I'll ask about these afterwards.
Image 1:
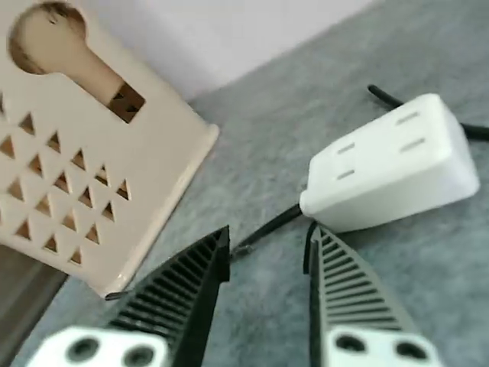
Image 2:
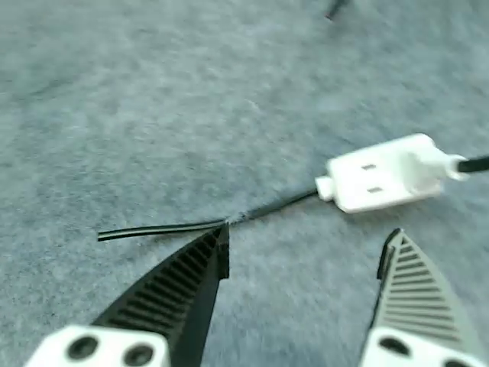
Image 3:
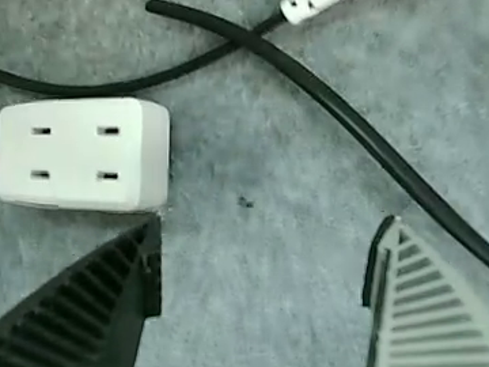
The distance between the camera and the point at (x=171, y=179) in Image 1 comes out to 323 millimetres.
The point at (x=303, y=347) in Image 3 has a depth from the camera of 171 millimetres.
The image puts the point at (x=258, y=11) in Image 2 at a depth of 185 millimetres.
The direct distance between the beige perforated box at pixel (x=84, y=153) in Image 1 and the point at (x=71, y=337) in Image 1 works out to 234 millimetres.
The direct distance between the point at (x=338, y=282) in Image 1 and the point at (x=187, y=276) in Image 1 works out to 44 millimetres.
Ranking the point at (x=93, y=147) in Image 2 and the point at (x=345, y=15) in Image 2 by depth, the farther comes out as the point at (x=93, y=147) in Image 2.
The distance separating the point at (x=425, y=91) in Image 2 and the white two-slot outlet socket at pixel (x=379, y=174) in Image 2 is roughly 50 millimetres.
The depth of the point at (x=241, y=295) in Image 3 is 171 millimetres.
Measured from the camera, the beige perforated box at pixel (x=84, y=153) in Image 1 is 283 millimetres away.
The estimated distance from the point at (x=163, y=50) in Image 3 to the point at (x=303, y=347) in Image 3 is 93 millimetres.
